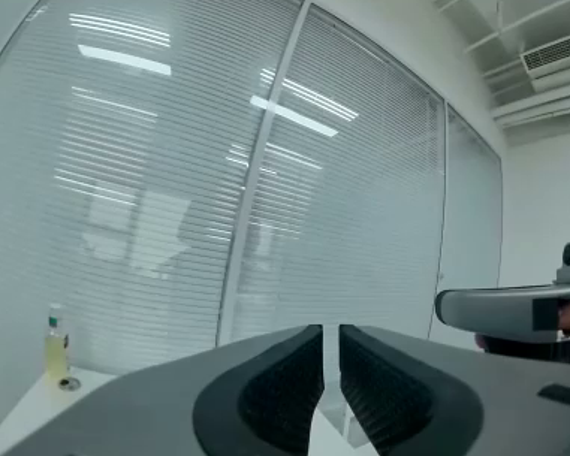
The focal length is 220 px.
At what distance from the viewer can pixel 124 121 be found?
606mm

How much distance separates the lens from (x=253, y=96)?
747 mm

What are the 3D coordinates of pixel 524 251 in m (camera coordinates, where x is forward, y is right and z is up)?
(1.304, 2.051, -0.242)

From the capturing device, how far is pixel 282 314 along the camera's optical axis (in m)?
0.778

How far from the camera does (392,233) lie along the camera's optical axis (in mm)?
961

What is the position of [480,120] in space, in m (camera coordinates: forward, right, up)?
(1.377, 1.662, 0.940)

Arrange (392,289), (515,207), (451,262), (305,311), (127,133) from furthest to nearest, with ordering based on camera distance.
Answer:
(515,207), (451,262), (392,289), (305,311), (127,133)

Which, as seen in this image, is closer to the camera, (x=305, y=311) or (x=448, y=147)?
(x=305, y=311)

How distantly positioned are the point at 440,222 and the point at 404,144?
50.1 cm

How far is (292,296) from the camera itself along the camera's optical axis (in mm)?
794

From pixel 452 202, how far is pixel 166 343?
1.582 m

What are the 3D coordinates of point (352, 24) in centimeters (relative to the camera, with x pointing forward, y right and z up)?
(87.5, 30.6, 105.2)

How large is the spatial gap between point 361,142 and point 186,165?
27.67 inches

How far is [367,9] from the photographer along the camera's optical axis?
0.947 m

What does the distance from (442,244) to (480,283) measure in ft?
2.230

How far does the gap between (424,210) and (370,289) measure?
21.00 inches

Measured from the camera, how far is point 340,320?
0.860 metres

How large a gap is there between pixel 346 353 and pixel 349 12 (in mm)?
1503

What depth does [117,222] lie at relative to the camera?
0.611 meters

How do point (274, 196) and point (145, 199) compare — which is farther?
point (274, 196)

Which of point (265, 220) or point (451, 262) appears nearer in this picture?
point (265, 220)

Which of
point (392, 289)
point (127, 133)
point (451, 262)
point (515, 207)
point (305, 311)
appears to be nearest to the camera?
point (127, 133)

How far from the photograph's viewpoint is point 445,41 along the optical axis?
4.091 ft
